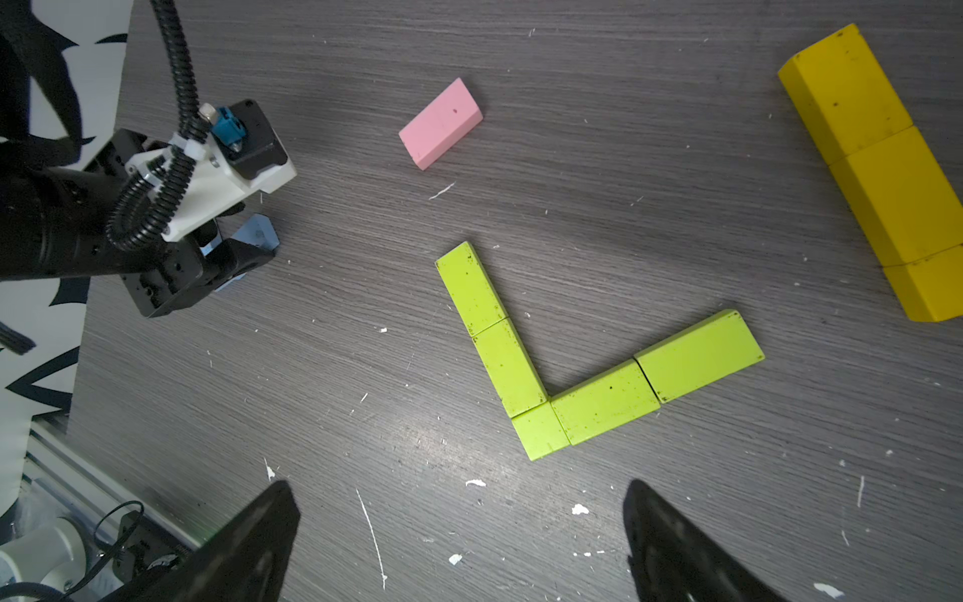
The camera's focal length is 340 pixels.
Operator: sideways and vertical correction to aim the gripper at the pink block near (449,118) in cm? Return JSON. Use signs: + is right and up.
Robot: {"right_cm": -1.5, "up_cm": 9.1}
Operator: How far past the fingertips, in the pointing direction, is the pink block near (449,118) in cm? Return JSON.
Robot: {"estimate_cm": 21.8}
